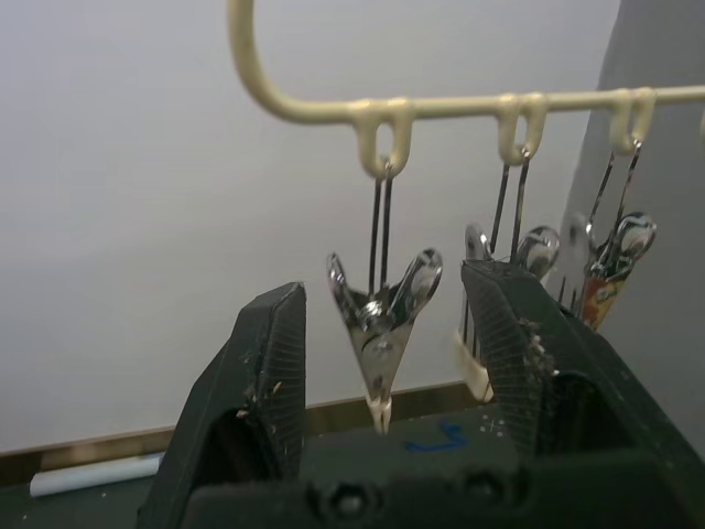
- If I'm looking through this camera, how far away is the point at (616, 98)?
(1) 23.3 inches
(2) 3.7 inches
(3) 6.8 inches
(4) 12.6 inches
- 3
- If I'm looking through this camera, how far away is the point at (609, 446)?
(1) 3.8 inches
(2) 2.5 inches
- 2
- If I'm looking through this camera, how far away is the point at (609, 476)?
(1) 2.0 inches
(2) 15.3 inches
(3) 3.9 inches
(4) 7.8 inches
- 1
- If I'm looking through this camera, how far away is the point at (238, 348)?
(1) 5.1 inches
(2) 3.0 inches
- 2
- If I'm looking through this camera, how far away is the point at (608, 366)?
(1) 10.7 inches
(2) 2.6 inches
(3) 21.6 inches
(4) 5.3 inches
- 2
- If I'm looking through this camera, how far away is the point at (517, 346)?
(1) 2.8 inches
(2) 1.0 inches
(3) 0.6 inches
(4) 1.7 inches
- 1
